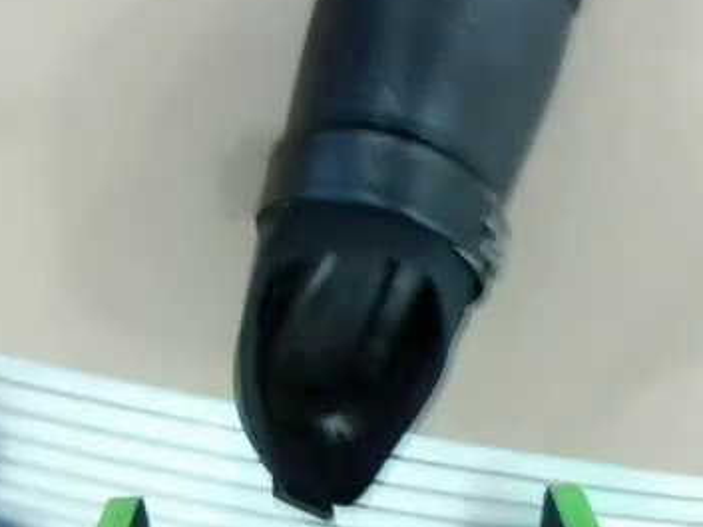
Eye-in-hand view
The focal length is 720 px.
hey which is further back, the spot at (8, 386) or the spot at (241, 351)
The spot at (8, 386).
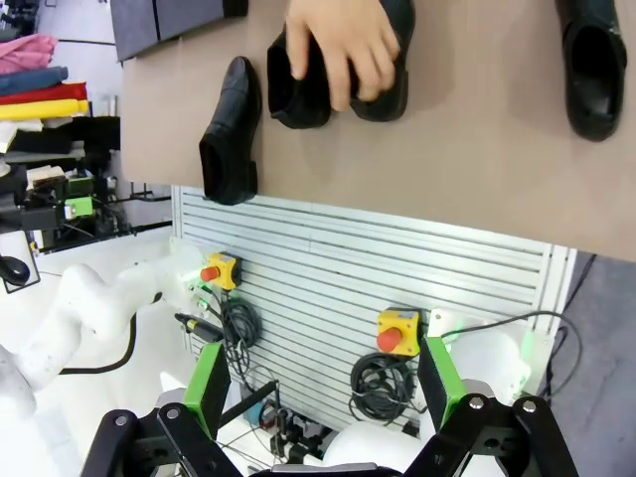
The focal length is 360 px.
hey which is further back, the spot at (31, 144) or the spot at (449, 210)
The spot at (31, 144).
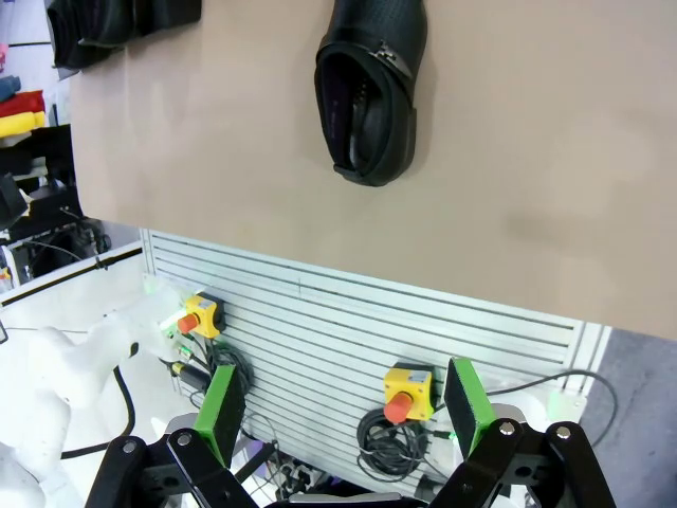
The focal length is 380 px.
hey which is further back, the spot at (200, 59) or the spot at (658, 344)
The spot at (658, 344).
